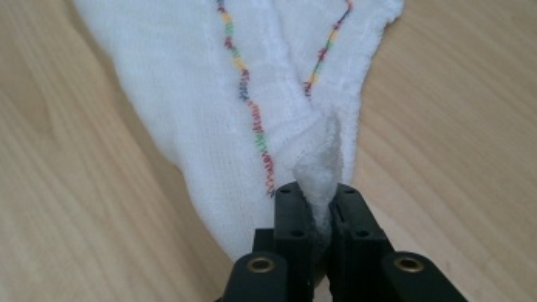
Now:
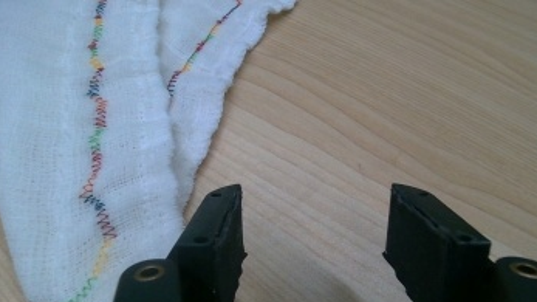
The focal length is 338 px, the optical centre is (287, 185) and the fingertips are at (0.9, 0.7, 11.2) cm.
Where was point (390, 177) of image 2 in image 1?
[477, 285]
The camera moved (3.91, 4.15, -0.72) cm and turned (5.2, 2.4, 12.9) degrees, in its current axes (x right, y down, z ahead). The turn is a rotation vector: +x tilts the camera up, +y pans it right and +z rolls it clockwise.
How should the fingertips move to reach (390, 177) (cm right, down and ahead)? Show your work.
In image 1: (477, 285)
Lens distortion: small
Without the rotation = (477, 285) rotated by (-5.2, -2.4, -12.9) degrees = (484, 272)
Shift in y = 272 - 177 = 95 px
Pixels from centre = 272 - 185 = 87 px
Depth = (focal length * move down - pixels from centre * move ahead) / shift = (338 * 4.15 - 87 * (-0.72)) / 95 = (1402.7 - (-62.64)) / 95 = 1465.34 / 95 = 15.4 cm
Right of the camera = (x - centre x) * depth / focal length = (390 - 287) * 15.4 / 338 = 4.7 cm
Down from the camera = (y - centre y) * depth / focal length = (177 - 185) * 15.4 / 338 = -0.4 cm
Offset = (right, down, depth) - fingertips = (4.7, -0.4, 15.4) - (0.9, 0.7, 11.2) = (3.8, -1.1, 4.2) cm
Would closing now pinch that exact spot? no
